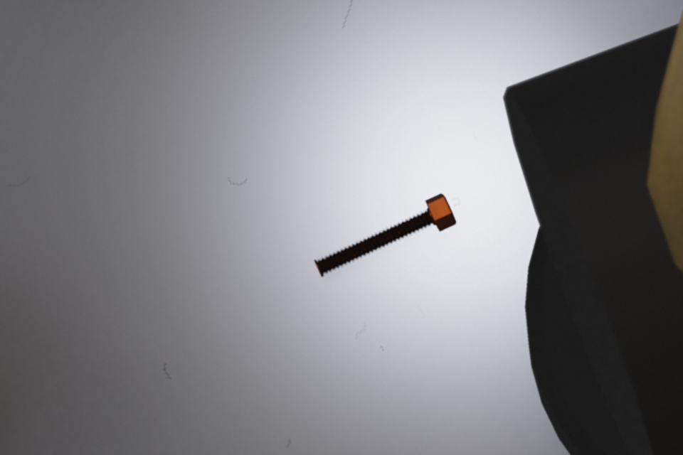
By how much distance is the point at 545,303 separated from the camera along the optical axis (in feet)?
1.440

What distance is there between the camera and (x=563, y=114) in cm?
33.0

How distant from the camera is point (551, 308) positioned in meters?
0.438

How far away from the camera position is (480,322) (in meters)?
0.475

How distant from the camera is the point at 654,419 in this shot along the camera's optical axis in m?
0.321

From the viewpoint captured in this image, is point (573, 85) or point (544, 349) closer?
point (573, 85)

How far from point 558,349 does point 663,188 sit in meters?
0.141

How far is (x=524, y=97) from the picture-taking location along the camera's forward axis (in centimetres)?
34.0

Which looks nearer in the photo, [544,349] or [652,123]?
[652,123]

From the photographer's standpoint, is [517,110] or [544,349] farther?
[544,349]

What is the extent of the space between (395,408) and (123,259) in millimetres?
80

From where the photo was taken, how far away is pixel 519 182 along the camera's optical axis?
482 millimetres

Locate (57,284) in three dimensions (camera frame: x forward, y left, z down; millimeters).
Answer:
(490, 72, 15)

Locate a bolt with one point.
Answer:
[432, 215]

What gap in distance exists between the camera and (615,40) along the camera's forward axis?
0.488 meters

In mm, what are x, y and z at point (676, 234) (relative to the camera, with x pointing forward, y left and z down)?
(300, -52, 1)

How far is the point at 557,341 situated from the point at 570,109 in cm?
11.7

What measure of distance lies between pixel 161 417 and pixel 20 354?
0.040 metres
